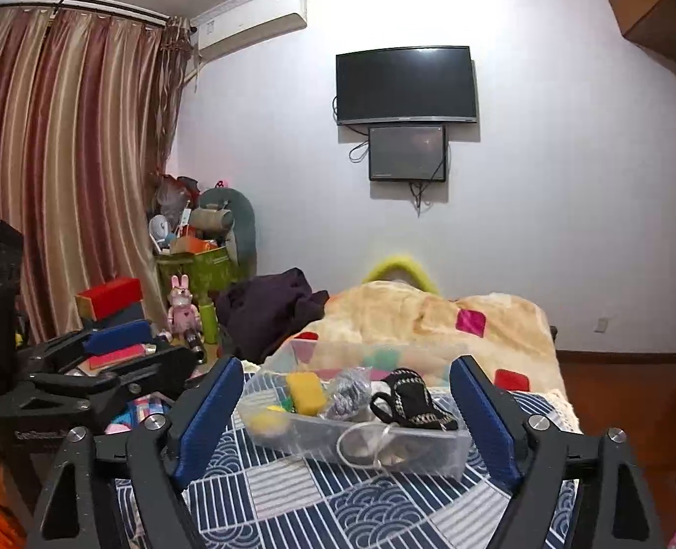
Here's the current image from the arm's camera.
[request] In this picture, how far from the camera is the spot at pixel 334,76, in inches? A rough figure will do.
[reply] ~59 inches.
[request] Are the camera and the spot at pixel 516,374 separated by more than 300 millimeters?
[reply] Yes.
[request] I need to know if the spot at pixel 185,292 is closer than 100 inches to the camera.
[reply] Yes.
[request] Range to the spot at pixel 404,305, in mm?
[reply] ~870 millimeters.
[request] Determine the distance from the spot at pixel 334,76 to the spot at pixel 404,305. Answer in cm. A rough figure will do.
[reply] ~141 centimeters.
